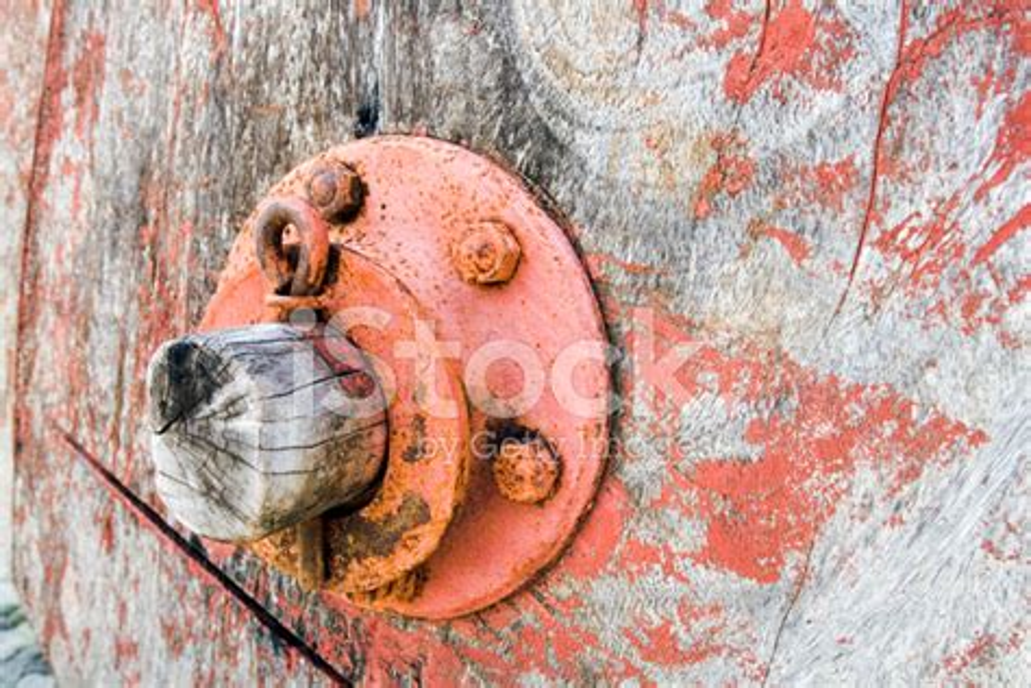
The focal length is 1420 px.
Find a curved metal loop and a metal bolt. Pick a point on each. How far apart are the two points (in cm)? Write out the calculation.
Curved metal loop: pixel (277, 253), depth: about 60.4 cm
Metal bolt: pixel (488, 255), depth: about 58.1 cm
Difference across the image: about 9.0 cm
Depth difference = 60.4 - 58.1 = 2.3 cm
Straight-line distance = sqrt(difference across the image^2 + depth difference^2) = sqrt(9.0^2 + 2.3^2) = 9.3 cm
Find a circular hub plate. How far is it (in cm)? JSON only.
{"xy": [486, 347], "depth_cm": 59.0}
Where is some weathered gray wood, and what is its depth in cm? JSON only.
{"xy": [262, 430], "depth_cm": 53.9}
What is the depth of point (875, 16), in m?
0.503
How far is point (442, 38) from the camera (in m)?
0.620
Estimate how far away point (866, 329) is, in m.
0.510
